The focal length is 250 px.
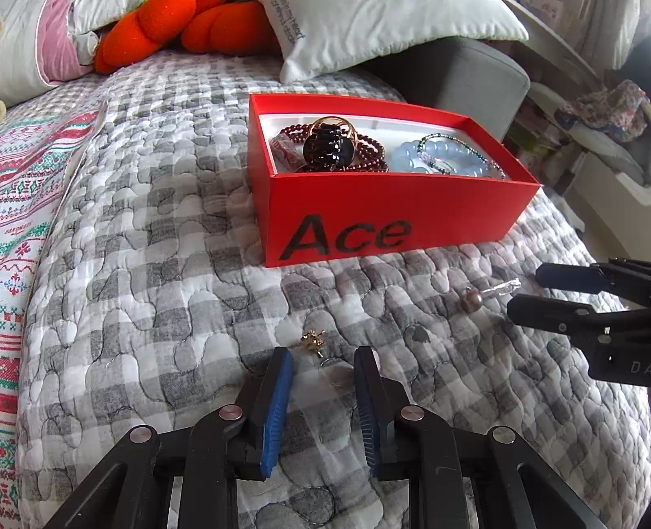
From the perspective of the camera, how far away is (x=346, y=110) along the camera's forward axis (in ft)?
0.602

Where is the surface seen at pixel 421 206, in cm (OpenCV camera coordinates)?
(5.0, -3.5, 14.8)

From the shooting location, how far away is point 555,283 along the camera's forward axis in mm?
172

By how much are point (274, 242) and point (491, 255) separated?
15.3 cm

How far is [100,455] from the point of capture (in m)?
0.077

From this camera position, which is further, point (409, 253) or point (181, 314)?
point (409, 253)

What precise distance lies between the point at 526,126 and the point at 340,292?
4.813ft

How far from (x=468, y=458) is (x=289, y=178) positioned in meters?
0.111

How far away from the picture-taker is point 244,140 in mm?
221

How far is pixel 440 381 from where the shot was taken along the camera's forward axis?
0.423ft

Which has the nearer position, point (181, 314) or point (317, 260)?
point (181, 314)

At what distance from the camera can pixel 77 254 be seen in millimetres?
131

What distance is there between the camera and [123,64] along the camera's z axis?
402 millimetres

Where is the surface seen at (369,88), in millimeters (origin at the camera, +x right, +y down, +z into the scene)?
(67, -291, 404)

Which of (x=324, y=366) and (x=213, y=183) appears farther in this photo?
(x=213, y=183)

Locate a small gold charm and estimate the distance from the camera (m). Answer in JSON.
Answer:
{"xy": [312, 341], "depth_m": 0.131}

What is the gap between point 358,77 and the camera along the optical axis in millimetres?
435

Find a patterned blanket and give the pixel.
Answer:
[37,175]

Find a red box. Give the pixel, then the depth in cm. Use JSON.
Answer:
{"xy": [366, 212], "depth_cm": 14.1}

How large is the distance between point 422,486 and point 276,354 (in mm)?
76
